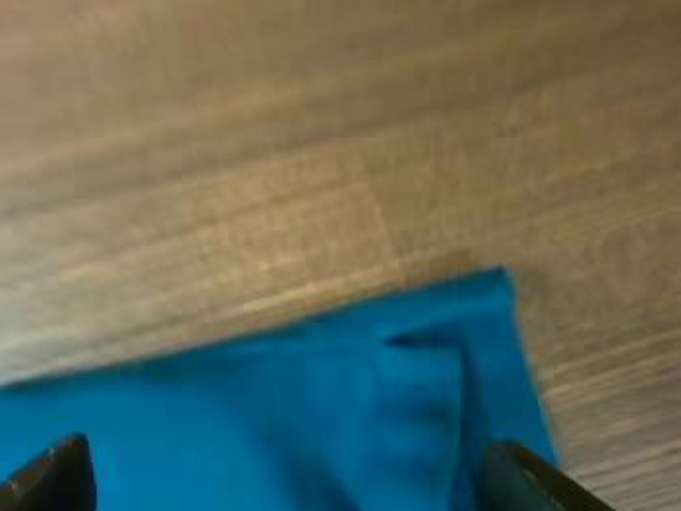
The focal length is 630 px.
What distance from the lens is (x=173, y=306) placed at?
20.0cm

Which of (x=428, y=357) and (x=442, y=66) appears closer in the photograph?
(x=428, y=357)

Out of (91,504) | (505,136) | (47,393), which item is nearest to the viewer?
(91,504)

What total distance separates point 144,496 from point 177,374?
3.7cm

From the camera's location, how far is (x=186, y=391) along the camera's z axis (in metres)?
0.194

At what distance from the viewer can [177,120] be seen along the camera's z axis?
0.704 feet

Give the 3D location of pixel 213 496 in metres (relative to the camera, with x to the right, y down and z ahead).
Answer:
(-0.038, 0.072, 0.188)

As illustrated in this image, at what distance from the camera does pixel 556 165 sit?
0.212m

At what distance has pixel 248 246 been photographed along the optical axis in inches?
8.07

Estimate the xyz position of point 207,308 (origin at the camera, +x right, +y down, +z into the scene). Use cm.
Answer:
(-4.3, 1.7, 20.0)

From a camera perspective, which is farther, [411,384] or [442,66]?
[442,66]

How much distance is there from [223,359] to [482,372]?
0.264 ft

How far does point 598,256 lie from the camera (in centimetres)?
20.5

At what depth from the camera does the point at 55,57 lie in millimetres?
220

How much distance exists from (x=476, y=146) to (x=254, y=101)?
0.078m

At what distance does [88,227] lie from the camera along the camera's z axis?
20.6cm

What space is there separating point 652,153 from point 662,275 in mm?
41

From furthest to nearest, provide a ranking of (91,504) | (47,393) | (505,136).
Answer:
(505,136) > (47,393) > (91,504)

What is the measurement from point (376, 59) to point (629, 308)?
0.117m

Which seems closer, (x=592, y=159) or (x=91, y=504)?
(x=91, y=504)

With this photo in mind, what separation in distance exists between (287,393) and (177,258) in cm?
5.7

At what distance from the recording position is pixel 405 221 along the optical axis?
207 millimetres

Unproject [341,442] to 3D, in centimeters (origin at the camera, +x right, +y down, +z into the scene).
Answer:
(0.0, 5.6, 19.2)
